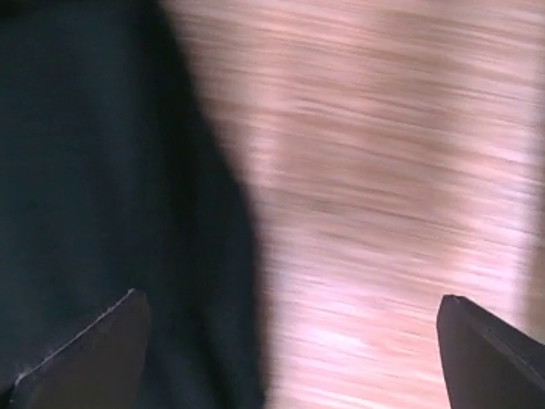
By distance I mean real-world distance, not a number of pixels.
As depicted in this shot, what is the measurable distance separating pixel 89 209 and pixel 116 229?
0.01m

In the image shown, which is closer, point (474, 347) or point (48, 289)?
point (474, 347)

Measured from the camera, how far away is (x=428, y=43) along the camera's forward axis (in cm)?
16.5

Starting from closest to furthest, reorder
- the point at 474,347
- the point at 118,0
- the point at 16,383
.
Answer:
the point at 16,383 → the point at 474,347 → the point at 118,0

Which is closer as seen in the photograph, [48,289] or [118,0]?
[118,0]

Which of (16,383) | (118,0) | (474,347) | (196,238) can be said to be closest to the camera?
(16,383)

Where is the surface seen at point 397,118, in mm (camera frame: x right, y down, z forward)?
(36, -25, 172)

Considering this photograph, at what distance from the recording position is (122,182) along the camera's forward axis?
0.595 feet

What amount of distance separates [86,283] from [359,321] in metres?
0.09

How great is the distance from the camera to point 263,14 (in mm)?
172

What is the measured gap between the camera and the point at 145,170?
0.18 m

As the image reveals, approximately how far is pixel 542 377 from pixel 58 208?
0.15 metres

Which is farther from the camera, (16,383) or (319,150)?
(319,150)

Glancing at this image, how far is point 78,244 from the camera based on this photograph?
189mm

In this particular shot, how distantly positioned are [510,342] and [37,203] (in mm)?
144

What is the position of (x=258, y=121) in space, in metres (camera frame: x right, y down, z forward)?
(-0.004, -0.025, 0.181)

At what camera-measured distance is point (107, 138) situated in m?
0.18

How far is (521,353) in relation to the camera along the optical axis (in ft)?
0.32

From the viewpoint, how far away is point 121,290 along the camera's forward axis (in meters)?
0.19

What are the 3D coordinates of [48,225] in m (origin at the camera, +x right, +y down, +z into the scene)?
(-0.070, 0.007, 0.188)

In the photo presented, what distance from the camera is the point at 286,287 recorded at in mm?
195

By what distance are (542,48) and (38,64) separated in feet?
0.46
